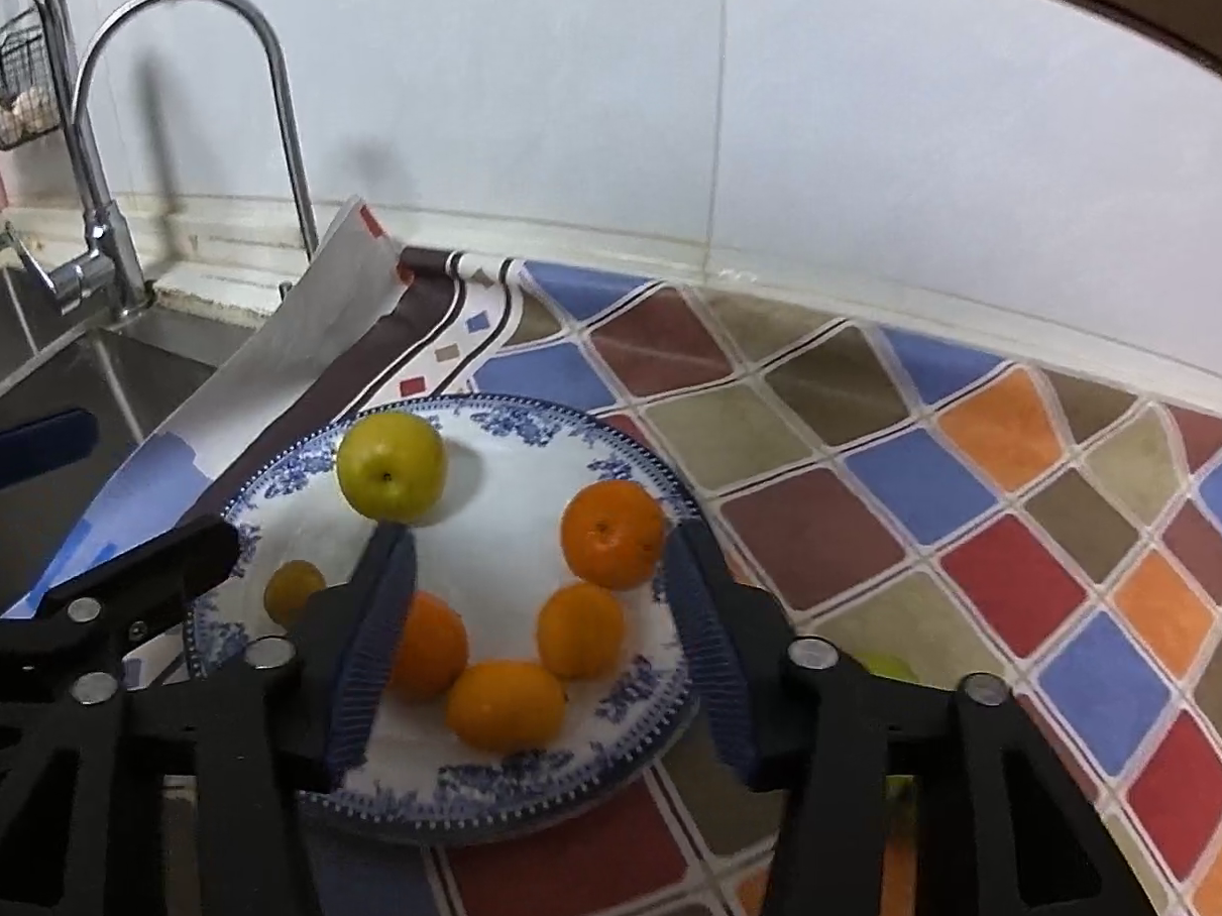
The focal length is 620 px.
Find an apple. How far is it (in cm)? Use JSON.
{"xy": [391, 464], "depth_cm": 24.4}
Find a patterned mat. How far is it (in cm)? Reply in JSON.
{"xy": [985, 529], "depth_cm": 24.0}
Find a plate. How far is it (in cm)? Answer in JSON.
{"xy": [632, 730], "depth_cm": 17.5}
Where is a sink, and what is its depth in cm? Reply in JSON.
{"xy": [26, 358], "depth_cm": 44.1}
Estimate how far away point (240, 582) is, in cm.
22.8
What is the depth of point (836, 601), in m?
0.221
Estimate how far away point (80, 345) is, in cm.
45.4
